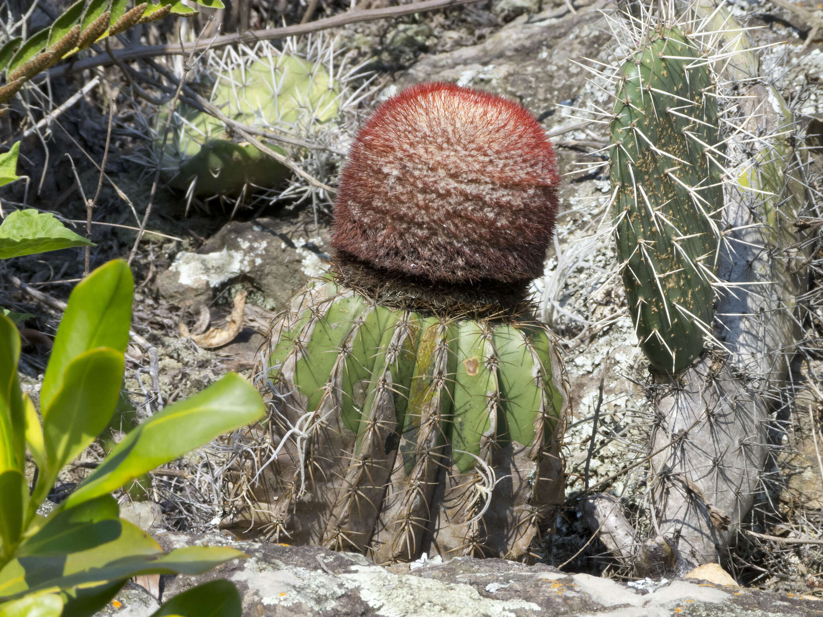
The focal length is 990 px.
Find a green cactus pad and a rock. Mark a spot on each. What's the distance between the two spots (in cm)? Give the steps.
Green cactus pad: at (666, 194), depth: about 55.8 cm
Rock: at (250, 259), depth: about 81.0 cm
Offset across the image: about 27.6 cm
Depth offset = 81.0 - 55.8 = 25.2 cm
Total distance = sqrt(offset across the image^2 + depth offset^2) = sqrt(27.6^2 + 25.2^2) = 37.4 cm
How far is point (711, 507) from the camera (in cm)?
59.7
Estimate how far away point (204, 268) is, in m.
0.800
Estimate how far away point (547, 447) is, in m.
0.547
